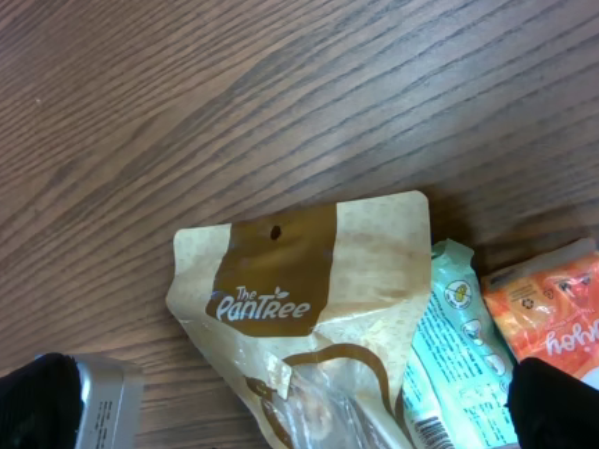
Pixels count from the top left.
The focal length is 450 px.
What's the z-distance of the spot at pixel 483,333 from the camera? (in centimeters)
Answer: 19.6 cm
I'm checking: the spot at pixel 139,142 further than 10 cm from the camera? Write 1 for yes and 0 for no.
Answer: 1
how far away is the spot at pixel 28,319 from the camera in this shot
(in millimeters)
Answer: 332 mm
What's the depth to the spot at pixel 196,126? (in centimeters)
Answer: 24.9 cm
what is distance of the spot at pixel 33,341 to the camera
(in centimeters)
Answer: 33.5 cm
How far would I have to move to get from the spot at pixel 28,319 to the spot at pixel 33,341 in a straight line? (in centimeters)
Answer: 1.8 cm
